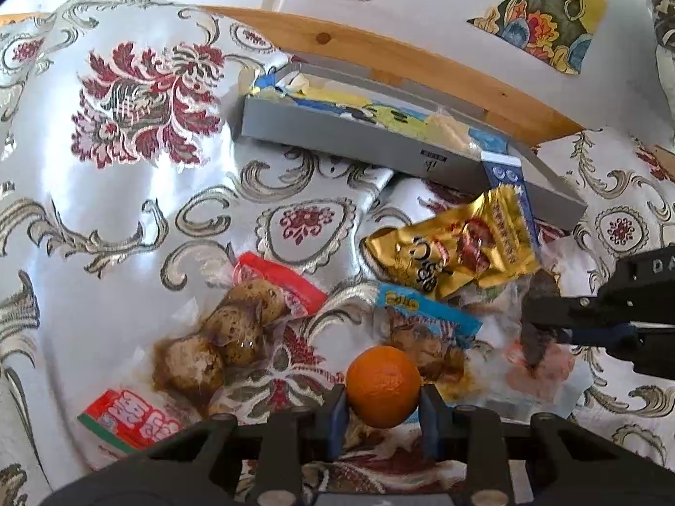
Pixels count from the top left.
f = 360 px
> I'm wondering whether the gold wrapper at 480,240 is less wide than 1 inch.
no
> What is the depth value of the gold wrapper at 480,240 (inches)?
9.1
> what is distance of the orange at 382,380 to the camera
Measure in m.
0.132
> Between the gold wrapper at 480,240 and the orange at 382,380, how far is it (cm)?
13.8
